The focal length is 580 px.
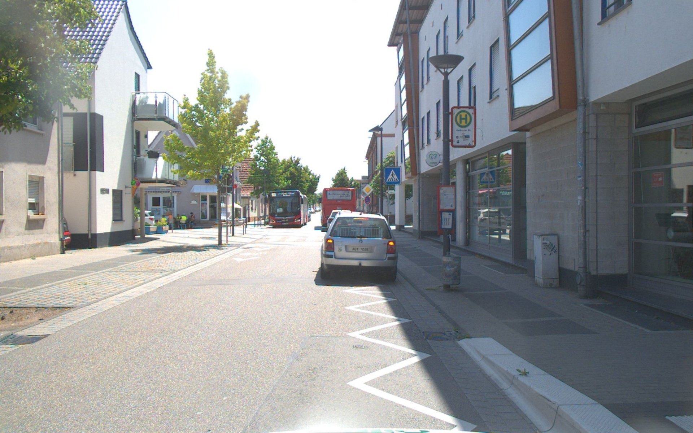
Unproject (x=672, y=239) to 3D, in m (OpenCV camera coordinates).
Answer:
(5.42, 0.42, 9.84)

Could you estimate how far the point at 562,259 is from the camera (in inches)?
445

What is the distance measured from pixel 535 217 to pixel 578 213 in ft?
7.64

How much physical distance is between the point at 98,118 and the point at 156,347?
2025 centimetres

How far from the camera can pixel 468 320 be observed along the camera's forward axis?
814cm

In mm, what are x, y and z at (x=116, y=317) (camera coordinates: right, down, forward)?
(-3419, 1446, 8449)

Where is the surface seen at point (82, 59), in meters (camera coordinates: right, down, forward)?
(-4.78, -2.59, 10.32)

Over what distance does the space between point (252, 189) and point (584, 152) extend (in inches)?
2467

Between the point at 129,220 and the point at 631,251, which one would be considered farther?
the point at 129,220

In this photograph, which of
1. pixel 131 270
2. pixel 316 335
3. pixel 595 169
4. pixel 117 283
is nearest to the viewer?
pixel 316 335

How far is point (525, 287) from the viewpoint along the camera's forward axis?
11.2 meters

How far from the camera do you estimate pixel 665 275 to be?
375 inches

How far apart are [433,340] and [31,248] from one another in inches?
641

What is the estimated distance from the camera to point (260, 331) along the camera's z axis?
7.32 m

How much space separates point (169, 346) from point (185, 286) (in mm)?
5605

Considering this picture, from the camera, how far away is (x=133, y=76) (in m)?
29.0

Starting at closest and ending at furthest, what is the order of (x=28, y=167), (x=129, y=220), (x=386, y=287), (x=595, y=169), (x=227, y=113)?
(x=595, y=169)
(x=386, y=287)
(x=28, y=167)
(x=227, y=113)
(x=129, y=220)

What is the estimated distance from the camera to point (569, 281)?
36.1 feet

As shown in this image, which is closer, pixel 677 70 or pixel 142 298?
pixel 677 70

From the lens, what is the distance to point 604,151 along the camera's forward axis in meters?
9.89

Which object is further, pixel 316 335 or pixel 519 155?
pixel 519 155

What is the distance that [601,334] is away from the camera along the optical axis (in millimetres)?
7015

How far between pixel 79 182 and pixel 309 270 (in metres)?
14.0
